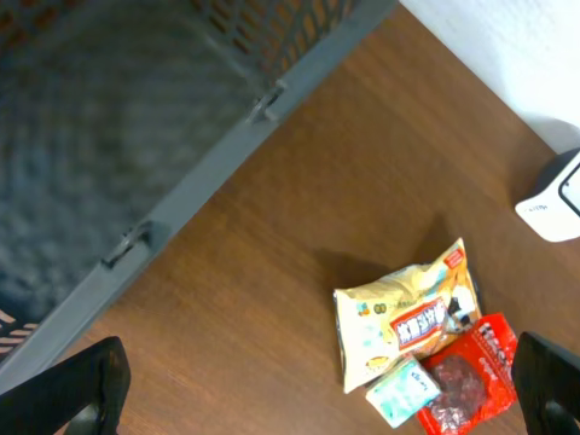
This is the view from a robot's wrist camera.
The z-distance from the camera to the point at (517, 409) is 20.7 in.
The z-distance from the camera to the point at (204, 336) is 18.0 in.
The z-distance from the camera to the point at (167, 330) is 17.8 in.
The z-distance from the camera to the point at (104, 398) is 3.5 in.
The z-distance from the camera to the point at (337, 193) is 20.3 in.
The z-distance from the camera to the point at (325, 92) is 20.9 in.
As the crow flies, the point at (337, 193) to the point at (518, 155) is 12.3 in.
